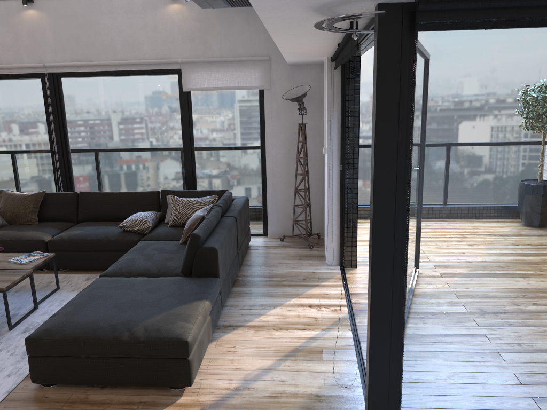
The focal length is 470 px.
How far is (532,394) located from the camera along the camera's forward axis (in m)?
2.30

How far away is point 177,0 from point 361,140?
125 feet

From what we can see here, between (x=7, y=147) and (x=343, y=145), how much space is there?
426 centimetres

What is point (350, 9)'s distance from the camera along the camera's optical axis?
79.5 inches

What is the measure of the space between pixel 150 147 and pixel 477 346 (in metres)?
4.58

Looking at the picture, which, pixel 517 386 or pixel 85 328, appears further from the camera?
pixel 85 328

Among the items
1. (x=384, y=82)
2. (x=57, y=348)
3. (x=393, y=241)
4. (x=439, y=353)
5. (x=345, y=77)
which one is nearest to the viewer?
(x=384, y=82)

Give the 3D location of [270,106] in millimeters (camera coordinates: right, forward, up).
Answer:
(-41, 5528, 1235)

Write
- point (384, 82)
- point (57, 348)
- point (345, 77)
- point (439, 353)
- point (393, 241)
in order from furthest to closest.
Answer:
point (345, 77)
point (57, 348)
point (439, 353)
point (393, 241)
point (384, 82)

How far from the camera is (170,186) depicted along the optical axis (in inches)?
233

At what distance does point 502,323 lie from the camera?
7.29 ft

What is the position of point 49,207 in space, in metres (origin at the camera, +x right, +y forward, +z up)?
(-2.59, 5.47, 0.06)

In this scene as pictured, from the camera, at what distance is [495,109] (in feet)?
6.56

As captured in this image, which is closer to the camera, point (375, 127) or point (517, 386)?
point (375, 127)

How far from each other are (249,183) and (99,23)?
2520 millimetres

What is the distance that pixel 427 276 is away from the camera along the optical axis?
2194 mm

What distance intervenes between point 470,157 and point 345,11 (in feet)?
2.75

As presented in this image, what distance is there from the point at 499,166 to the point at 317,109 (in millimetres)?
3615

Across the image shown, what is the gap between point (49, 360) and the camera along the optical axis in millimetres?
2827

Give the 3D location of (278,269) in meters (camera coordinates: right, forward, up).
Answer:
(0.05, 4.79, -0.58)

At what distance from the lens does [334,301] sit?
13.2 feet

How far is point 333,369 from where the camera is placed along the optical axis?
3.02 m

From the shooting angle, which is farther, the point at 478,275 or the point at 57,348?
the point at 57,348
